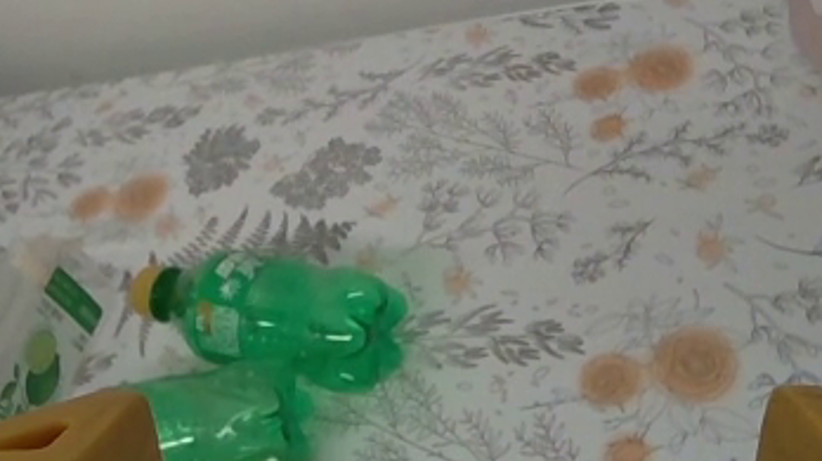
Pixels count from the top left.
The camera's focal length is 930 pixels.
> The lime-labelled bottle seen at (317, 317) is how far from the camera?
Around 46.0 cm.
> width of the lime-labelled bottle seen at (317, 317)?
Around 5.0 cm.
